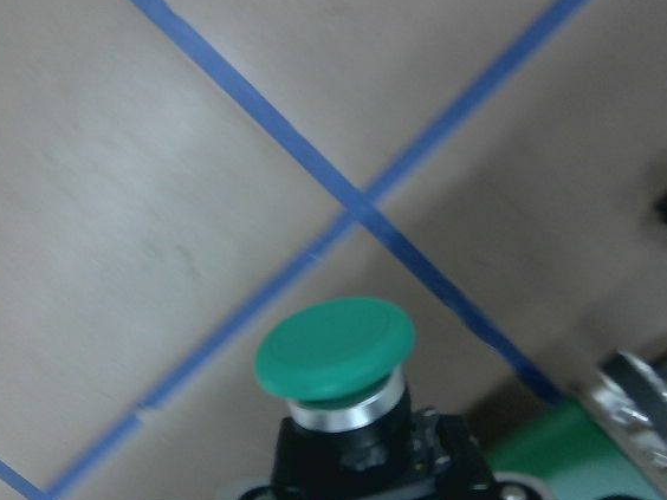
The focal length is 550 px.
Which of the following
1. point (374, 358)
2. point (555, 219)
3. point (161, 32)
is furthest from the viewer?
point (555, 219)

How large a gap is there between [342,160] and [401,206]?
3.5 centimetres

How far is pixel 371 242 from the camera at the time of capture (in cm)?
26.1

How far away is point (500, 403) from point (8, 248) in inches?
10.05

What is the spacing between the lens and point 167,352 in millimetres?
277

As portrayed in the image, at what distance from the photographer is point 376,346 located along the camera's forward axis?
137 mm

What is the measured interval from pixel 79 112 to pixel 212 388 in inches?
5.80

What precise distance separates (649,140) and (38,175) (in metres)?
0.279

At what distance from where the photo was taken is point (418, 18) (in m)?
0.234

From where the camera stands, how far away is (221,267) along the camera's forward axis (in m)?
0.265

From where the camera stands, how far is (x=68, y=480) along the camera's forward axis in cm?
29.8

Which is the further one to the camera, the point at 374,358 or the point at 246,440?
the point at 246,440

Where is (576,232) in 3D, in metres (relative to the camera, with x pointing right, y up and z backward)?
(0.114, 0.008, -0.258)

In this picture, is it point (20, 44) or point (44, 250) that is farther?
point (44, 250)

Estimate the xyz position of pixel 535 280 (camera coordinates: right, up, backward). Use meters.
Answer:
(0.097, -0.015, -0.265)

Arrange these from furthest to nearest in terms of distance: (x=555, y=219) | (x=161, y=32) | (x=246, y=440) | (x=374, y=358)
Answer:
(x=246, y=440) → (x=555, y=219) → (x=161, y=32) → (x=374, y=358)

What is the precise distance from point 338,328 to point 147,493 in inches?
8.52

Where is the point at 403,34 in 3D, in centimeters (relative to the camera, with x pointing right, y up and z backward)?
(3.0, 9.2, -23.6)

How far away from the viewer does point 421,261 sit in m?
0.263

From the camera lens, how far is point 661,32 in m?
0.235

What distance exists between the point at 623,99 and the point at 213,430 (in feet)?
0.836

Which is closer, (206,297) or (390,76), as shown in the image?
(390,76)

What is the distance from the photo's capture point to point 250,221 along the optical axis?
0.848 ft
